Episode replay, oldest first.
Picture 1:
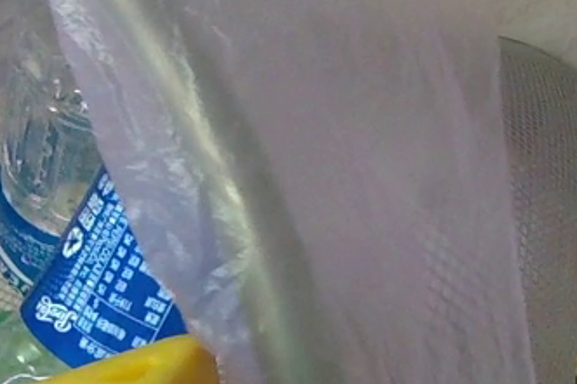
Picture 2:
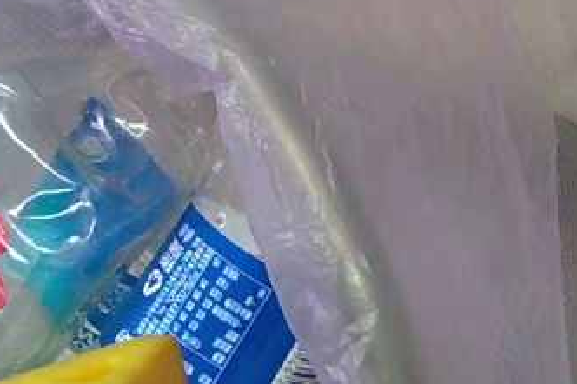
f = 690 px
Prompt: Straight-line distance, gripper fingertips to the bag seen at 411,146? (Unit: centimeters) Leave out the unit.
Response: 3.8

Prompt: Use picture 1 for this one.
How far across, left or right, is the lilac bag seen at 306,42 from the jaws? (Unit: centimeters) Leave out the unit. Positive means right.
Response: -1.3

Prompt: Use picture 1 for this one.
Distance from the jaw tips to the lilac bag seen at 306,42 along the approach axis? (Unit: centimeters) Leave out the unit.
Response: 2.4

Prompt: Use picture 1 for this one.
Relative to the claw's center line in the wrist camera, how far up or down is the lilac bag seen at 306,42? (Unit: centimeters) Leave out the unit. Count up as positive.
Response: 3.8

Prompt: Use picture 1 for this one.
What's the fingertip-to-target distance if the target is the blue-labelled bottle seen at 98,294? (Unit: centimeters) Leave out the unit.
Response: 8.0

